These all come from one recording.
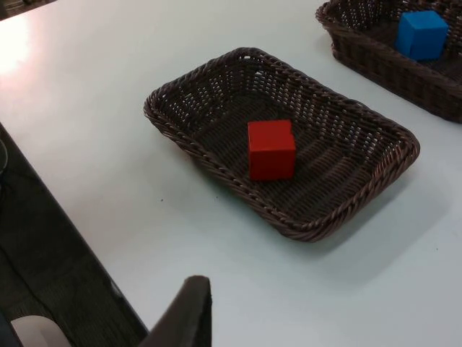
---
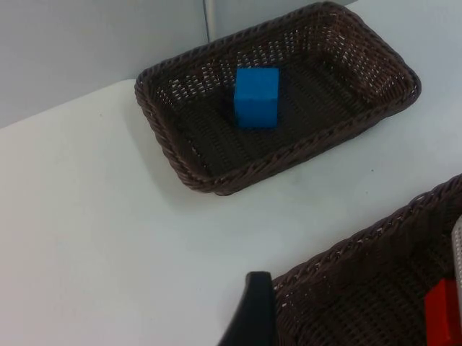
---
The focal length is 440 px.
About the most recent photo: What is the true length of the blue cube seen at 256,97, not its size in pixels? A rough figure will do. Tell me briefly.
I make the blue cube seen at 256,97 about 7 cm.
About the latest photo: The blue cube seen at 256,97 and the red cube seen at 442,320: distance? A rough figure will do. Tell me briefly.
Roughly 28 cm in a straight line.
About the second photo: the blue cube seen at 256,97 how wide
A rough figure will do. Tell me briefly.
It's about 5 cm across.
